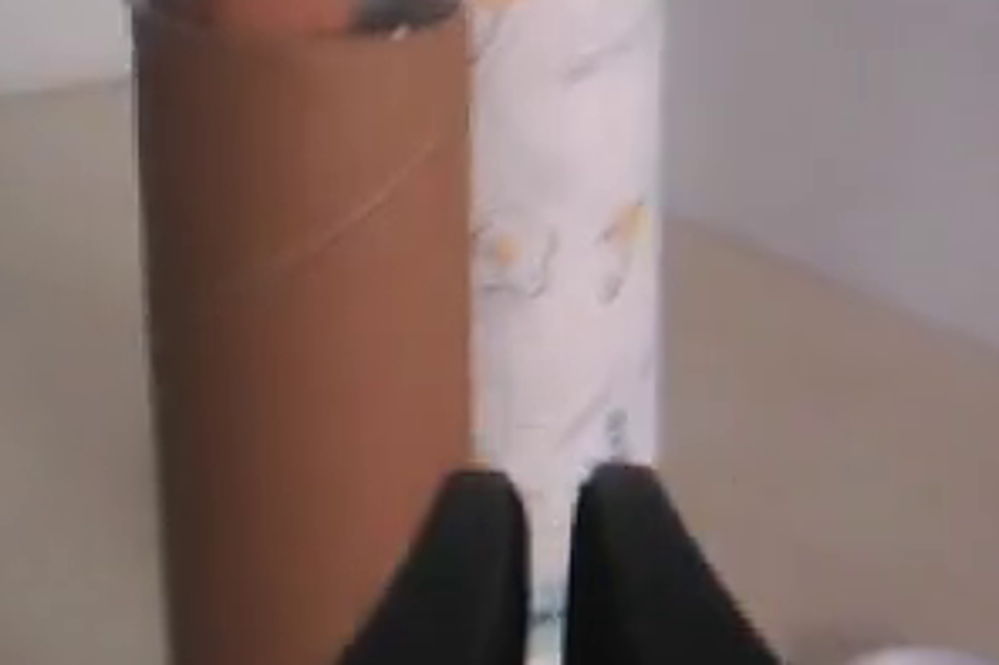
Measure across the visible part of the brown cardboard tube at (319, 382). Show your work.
True size ≈ 4.7 cm
Edge pixels: (154, 392), (468, 374)
Size in the image = √((468 - 154)² + (392 - 374)²) = 315 px
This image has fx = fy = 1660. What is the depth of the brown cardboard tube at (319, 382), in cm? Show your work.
Depth = focal length × true size / size in the image = 1660 × 4.7 / 315 = 24.8 cm
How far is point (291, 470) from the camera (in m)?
0.244
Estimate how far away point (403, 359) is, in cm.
24.6
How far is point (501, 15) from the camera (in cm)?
38.4
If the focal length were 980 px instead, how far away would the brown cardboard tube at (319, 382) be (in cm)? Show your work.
Depth = focal length × true size / size in the image = 980 × 4.7 / 315 = 14.6 cm
